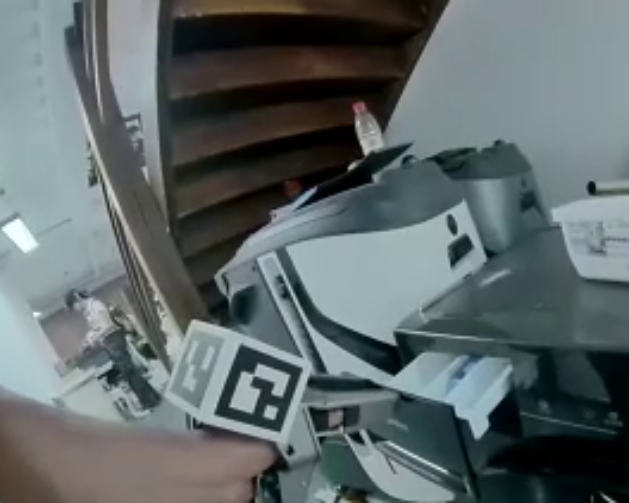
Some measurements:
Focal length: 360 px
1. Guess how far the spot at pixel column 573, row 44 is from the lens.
1244 millimeters
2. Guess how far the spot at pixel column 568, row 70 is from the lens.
1289 millimeters
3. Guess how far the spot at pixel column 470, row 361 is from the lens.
382 millimeters
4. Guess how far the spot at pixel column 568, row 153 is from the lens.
1376 millimeters
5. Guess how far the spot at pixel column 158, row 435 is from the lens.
239 millimeters
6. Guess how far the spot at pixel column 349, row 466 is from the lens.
960 millimeters
